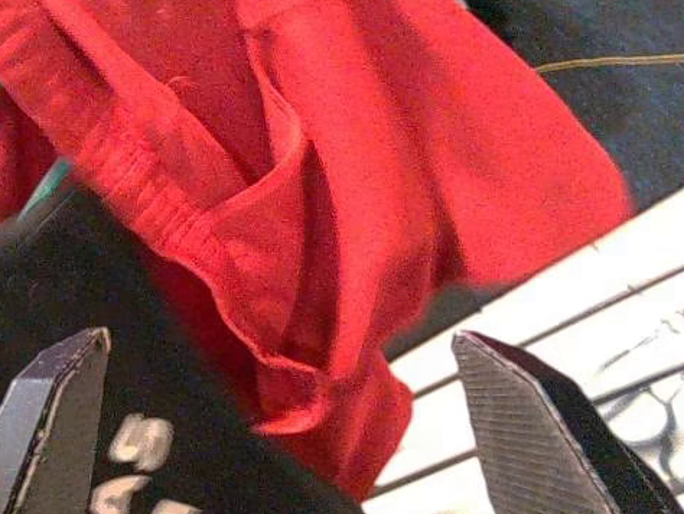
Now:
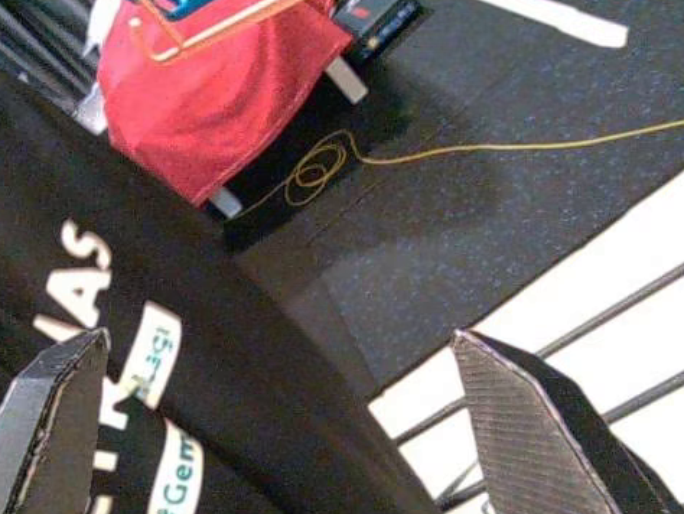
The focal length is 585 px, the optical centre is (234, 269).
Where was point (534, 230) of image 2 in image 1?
[671, 144]
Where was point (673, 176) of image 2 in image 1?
out of view
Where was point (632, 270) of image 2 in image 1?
out of view
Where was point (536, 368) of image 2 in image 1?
on the gripper
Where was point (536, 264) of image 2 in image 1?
[671, 180]
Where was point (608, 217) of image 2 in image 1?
out of view
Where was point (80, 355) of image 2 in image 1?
on the gripper
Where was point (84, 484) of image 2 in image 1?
on the gripper
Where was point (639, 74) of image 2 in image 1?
out of view
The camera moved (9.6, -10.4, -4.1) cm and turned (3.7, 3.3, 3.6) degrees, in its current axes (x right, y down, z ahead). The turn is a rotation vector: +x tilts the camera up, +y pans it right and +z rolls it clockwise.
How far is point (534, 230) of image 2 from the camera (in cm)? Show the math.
Same point in image 1: (671, 144)
Lens distortion: small
Corrected for the turn = (671, 144) rotated by (-3.7, -3.3, -3.6) degrees = (609, 162)
Shift in x = 609 - 534 = 75 px
Pixels from centre = 609 - 234 = 375 px
Depth = (focal length * move right - pixels from centre * move ahead) / shift = (585 * 9.6 - 375 * (-4.1)) / 75 = (5616 - (-1537.5)) / 75 = 7153.5 / 75 = 95.4 cm
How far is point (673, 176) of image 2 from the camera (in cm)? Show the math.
Same point in image 1: out of view, so can't triangulate
Depth ≈ 85.8 cm
